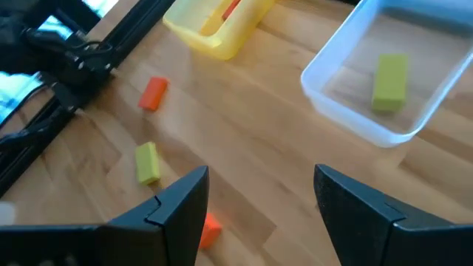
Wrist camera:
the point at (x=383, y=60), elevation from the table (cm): 2.7
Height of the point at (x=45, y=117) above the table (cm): 1.6
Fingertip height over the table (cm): 19.8
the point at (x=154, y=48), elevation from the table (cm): 0.0
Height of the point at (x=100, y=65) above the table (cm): 2.7
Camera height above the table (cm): 30.3
